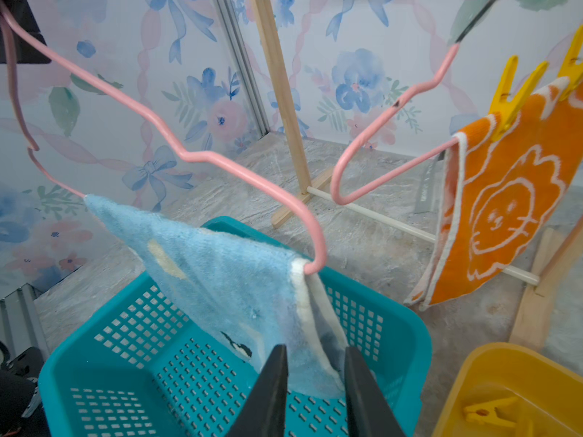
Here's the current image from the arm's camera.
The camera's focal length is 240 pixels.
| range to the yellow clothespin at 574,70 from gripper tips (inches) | 12.7 |
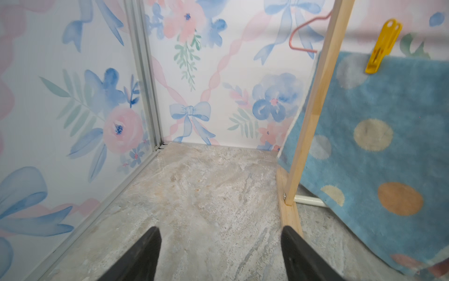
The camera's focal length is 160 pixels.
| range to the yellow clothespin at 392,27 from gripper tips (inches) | 11.6 |
